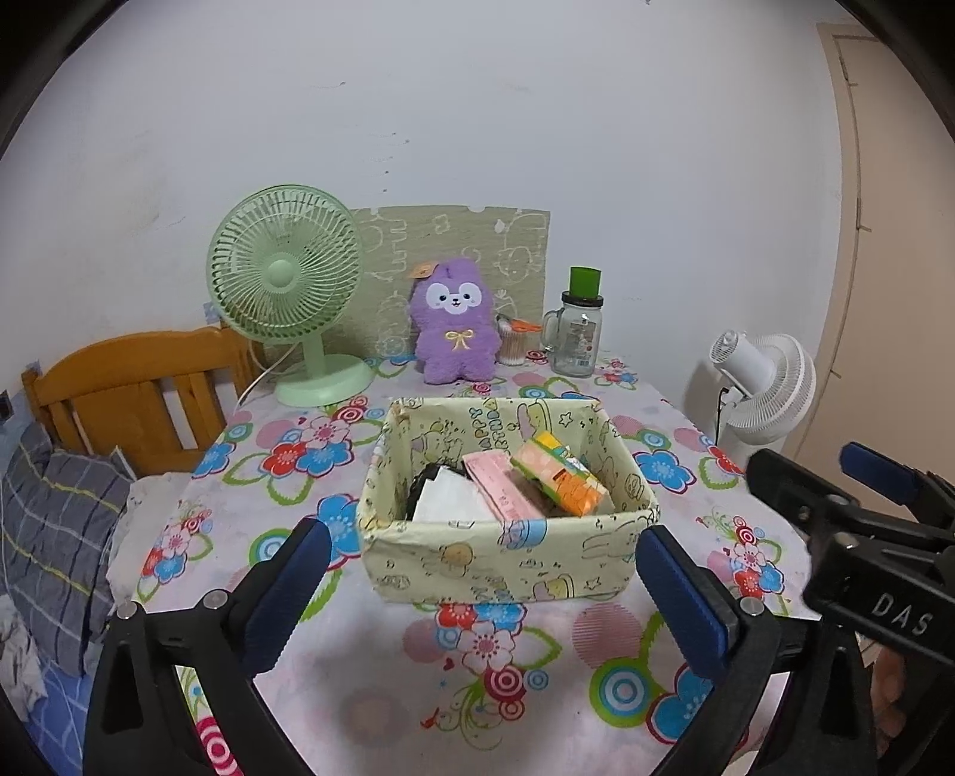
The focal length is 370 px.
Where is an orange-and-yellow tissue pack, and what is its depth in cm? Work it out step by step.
Location: (557, 477)
Opposite edges: (545, 493), (577, 459)
Apparent span = sqrt((577 - 545)**2 + (493 - 459)**2) = 47 px
True span ~ 3.2 cm
Depth = focal length * true span / apparent span = 370 * 3.2 / 47 = 25.2 cm
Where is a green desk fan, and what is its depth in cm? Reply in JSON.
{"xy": [287, 299], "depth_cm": 39.2}
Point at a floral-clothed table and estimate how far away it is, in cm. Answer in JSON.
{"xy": [538, 686], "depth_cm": 19.7}
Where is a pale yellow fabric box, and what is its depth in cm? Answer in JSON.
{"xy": [507, 556], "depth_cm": 21.3}
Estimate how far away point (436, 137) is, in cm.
49.7
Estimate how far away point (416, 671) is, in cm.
20.6
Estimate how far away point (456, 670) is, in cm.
20.8
